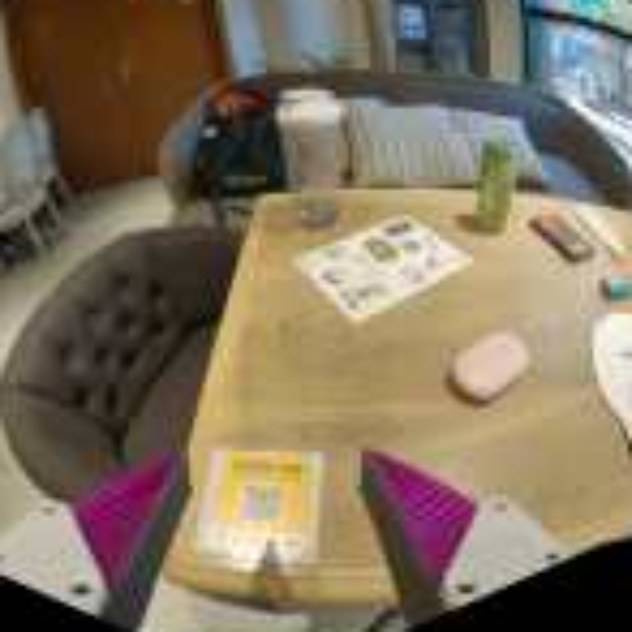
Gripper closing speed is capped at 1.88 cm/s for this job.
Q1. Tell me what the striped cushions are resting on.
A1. The sofa behind the table

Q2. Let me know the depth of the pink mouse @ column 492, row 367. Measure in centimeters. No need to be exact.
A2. Approximately 35 centimetres

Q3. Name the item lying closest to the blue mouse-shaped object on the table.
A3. The mouse-shaped object is pink, not blue

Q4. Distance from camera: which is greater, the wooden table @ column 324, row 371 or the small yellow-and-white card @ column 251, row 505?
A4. The wooden table

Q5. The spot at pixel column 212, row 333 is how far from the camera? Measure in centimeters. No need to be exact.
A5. Approximately 80 centimetres

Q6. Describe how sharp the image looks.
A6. Somewhat blurry, low resolution

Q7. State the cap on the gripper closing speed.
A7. The gripper closing speed is capped at 1.88 cm/s.

